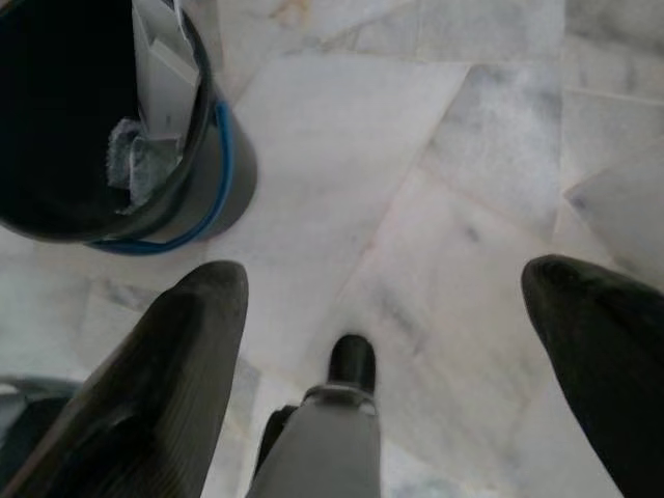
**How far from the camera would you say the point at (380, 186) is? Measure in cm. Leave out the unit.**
67.1

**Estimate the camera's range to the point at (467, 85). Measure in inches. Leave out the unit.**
26.5

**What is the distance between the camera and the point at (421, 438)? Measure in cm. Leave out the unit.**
63.3

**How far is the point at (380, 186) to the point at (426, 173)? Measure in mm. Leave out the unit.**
76

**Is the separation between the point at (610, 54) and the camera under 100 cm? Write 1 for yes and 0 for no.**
1

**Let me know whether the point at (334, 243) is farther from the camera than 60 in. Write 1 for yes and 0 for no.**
0

